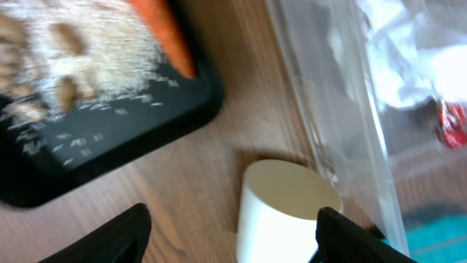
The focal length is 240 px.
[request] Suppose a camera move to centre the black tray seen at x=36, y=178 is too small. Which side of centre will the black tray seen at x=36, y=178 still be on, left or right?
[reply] left
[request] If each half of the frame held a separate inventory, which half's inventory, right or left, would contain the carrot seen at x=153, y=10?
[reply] left
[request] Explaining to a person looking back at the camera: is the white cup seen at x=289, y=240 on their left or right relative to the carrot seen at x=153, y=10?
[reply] left
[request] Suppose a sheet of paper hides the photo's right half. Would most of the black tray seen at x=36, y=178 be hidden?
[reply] no
